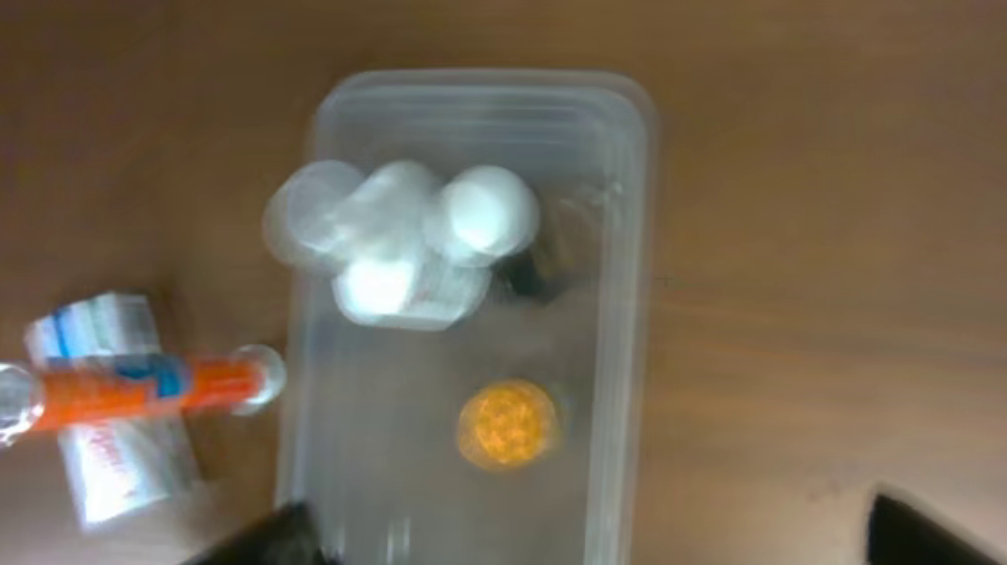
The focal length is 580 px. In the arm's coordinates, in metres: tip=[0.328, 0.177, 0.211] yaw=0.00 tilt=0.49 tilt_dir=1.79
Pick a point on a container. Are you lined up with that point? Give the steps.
Container: pixel (480, 549)
Where the gripper would land: (620, 405)
Offset right in the picture ≈ -0.079 m
Offset up in the picture ≈ -0.082 m
Picture right, in the arm's axes = (cos(yaw), sin(yaw)) = (cos(0.00), sin(0.00)) = (1.000, 0.000)
Picture up, in the arm's axes = (-sin(yaw), cos(yaw)) = (0.000, 1.000)
Move = offset right × picture right + offset up × picture up = -0.079 × (1.000, 0.000) + (-0.082) × (0.000, 1.000) = (-0.079, -0.082) m
Goal = tip + move = (0.328, 0.177) + (-0.079, -0.082) = (0.249, 0.095) m
Distance to move = √((-0.079)² + (-0.082)²) = 0.114 m
Lined up (within 0.02 m)? 0.114 ≥ 0.02, so no
